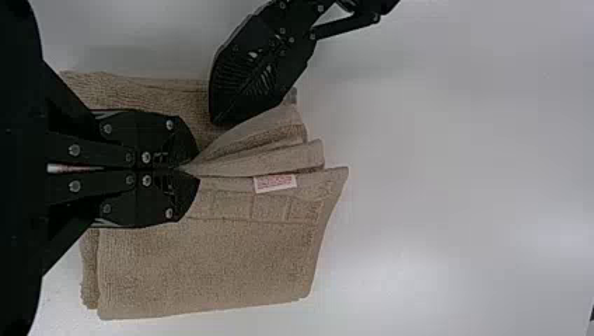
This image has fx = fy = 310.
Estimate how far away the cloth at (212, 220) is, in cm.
26.6
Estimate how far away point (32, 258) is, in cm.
9.4
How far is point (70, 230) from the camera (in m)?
0.122
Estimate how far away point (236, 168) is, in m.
0.203
